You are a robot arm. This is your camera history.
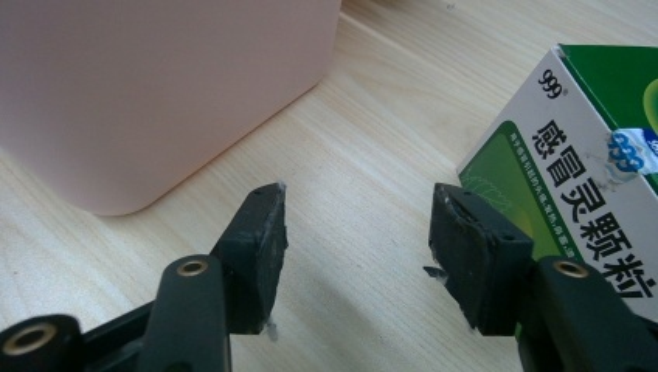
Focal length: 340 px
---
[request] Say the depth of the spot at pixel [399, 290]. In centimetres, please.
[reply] 14.0
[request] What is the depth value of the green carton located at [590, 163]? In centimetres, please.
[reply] 10.2
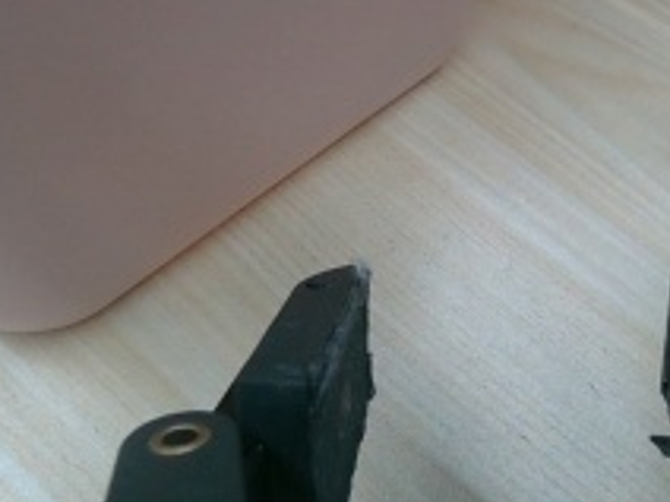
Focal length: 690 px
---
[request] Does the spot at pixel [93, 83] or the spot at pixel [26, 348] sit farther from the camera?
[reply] spot at pixel [26, 348]
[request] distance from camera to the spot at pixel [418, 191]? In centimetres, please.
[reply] 17.4
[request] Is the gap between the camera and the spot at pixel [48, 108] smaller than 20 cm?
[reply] Yes.
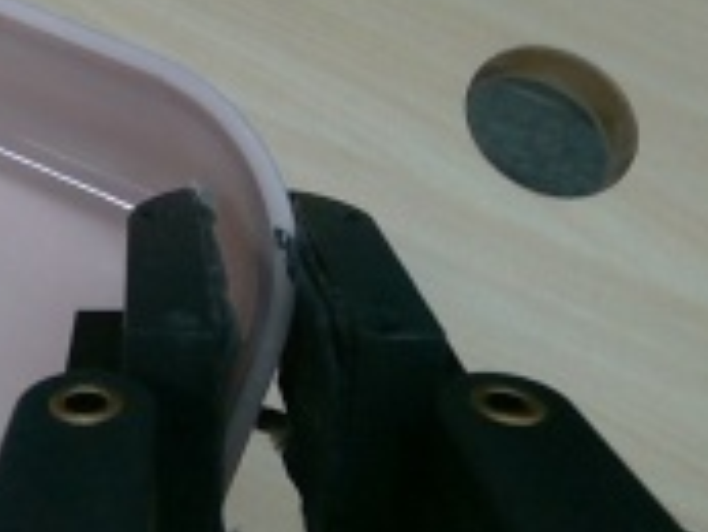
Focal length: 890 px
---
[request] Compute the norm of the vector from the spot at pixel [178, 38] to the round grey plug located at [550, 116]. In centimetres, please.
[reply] 11.4
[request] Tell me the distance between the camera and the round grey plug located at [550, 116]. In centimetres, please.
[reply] 28.1
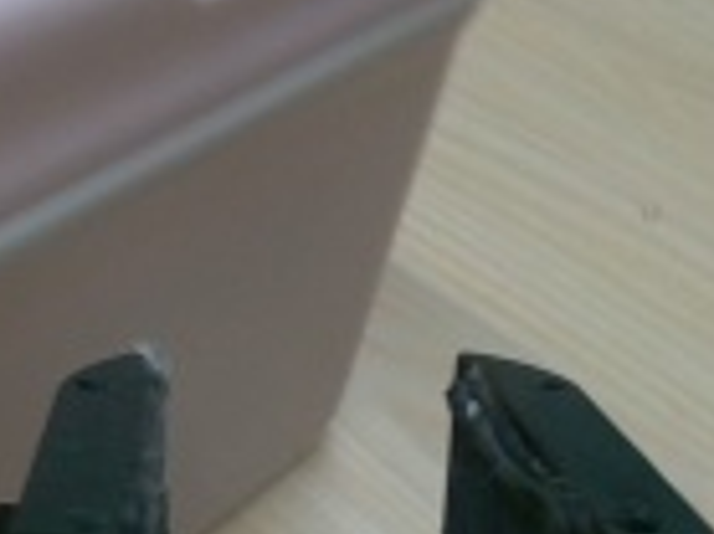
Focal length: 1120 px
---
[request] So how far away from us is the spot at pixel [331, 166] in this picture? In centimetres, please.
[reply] 18.6
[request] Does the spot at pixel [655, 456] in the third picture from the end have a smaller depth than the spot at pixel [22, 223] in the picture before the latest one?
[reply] Yes.
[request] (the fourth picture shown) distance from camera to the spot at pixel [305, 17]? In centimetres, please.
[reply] 15.6
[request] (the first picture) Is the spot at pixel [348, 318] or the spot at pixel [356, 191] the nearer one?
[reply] spot at pixel [348, 318]
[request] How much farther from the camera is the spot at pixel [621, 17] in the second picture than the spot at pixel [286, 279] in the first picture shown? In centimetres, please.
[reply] 7.4
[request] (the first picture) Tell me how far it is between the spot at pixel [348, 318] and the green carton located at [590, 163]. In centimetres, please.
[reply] 9.8
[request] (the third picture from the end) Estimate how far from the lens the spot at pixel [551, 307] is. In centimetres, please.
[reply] 15.5
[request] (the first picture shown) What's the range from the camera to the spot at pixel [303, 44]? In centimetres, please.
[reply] 15.7
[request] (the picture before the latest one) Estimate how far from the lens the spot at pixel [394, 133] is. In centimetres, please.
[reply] 25.7
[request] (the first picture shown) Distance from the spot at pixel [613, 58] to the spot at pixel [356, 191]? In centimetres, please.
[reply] 10.7
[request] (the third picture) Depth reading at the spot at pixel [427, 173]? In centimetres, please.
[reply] 25.5
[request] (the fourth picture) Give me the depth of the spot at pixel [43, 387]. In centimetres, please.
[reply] 15.5
